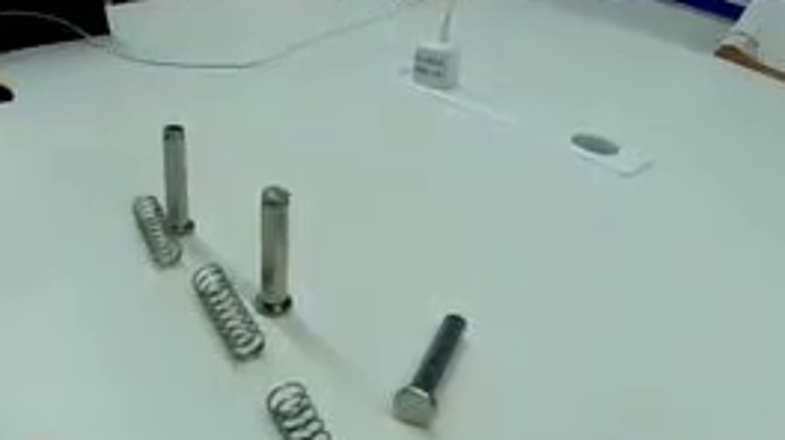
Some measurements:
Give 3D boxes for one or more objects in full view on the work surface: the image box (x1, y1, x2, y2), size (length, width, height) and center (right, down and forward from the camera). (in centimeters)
- silver metal pin: [392, 315, 467, 428], [4.9, 1.5, 1.8], [1.6, 5.9, 23.9] cm

